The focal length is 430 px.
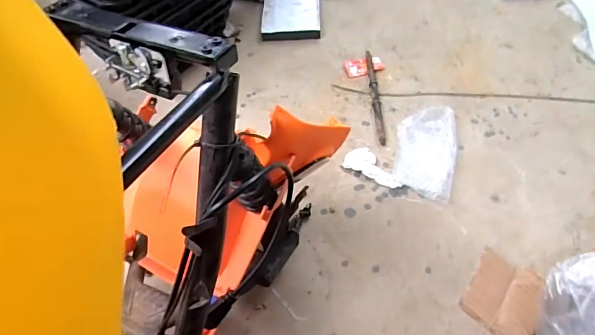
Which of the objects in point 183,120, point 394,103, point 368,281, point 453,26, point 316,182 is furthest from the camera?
point 453,26

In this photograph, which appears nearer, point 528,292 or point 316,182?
point 528,292

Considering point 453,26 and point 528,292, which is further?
point 453,26

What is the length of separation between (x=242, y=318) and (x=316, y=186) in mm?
285

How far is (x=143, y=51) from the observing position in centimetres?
41.6

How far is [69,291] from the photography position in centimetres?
26.1

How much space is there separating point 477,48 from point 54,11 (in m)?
0.98

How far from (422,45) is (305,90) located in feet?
1.08

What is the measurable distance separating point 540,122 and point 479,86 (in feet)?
0.52

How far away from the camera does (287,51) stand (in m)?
1.13

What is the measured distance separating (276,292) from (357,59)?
622mm

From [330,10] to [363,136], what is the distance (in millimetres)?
458

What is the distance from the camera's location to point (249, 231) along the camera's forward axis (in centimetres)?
56.8

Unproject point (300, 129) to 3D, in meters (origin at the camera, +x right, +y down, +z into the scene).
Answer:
(0.004, -0.048, 0.537)

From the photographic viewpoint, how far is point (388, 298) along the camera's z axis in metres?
0.71

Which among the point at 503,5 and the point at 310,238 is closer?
the point at 310,238

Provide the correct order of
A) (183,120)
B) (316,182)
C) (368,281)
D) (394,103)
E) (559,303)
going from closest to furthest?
(183,120), (559,303), (368,281), (316,182), (394,103)

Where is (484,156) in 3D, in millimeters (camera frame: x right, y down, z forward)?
(376, -22, 868)

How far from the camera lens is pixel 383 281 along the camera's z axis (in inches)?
28.86

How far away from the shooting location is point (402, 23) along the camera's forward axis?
3.761 feet

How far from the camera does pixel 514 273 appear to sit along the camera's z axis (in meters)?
0.57

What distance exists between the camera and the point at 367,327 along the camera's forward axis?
0.69 m

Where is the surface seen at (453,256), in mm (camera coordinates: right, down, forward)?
(271, 154, 749)
